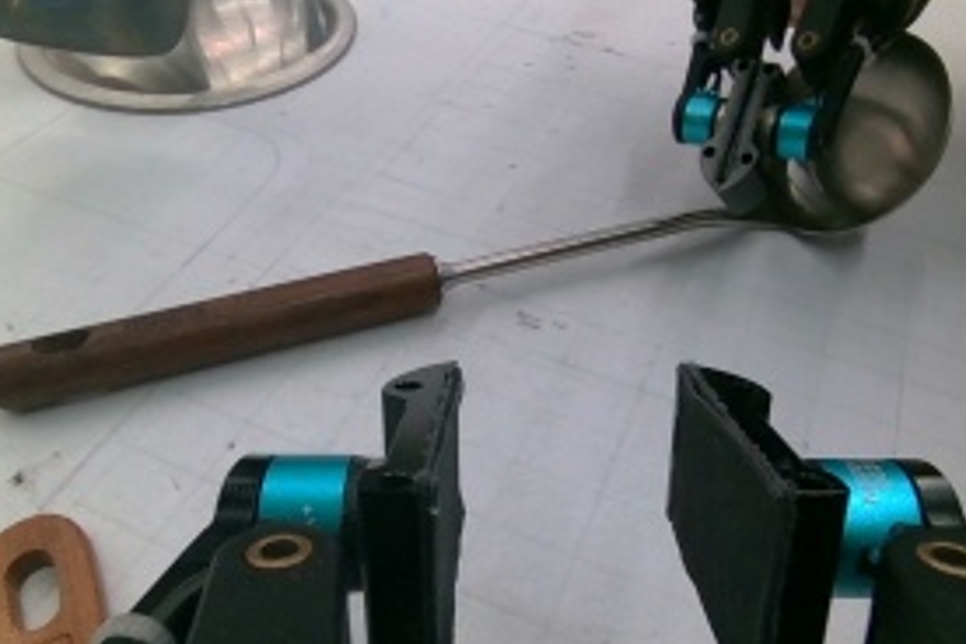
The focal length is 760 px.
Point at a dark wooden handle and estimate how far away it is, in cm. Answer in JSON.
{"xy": [64, 365], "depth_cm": 19.8}
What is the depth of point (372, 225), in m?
0.262
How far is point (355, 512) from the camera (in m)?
0.077
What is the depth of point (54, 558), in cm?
16.8
